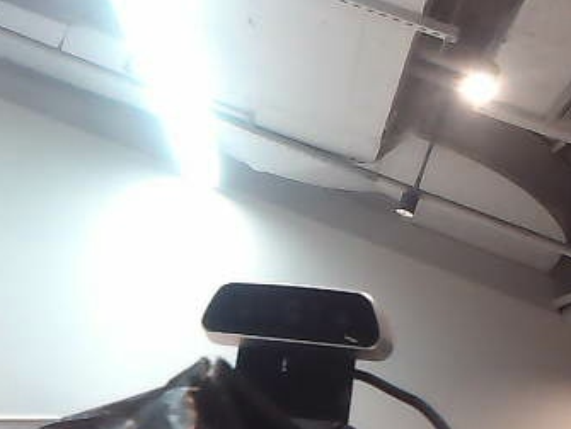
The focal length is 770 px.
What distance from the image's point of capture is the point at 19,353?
15.872ft

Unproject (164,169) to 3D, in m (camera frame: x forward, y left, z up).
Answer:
(5.442, 0.855, 0.319)

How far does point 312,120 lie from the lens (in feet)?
13.916

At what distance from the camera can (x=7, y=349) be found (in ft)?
15.882

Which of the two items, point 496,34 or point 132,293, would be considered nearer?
point 496,34

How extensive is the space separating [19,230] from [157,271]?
0.961 metres

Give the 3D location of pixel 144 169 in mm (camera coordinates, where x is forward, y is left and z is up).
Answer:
(5426, 996, 319)

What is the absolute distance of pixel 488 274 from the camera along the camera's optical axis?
5502 mm

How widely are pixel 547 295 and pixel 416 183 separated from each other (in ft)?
4.902

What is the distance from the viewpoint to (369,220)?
17.926 ft

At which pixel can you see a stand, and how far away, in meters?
(290,373), 0.308 meters

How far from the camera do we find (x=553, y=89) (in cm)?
371.3

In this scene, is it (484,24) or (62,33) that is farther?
(62,33)

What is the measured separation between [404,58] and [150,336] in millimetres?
2579

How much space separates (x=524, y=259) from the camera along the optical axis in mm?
5520

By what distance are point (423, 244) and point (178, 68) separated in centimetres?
225.1

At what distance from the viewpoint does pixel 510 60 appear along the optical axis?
142.61 inches

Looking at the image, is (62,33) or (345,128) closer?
(345,128)
